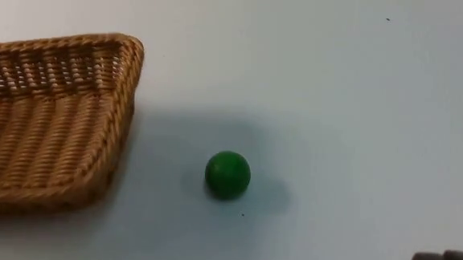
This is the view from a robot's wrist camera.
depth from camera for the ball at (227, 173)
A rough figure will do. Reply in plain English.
The estimated depth of the ball at (227, 173) from the camera is 0.45m.

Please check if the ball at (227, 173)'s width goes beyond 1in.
yep

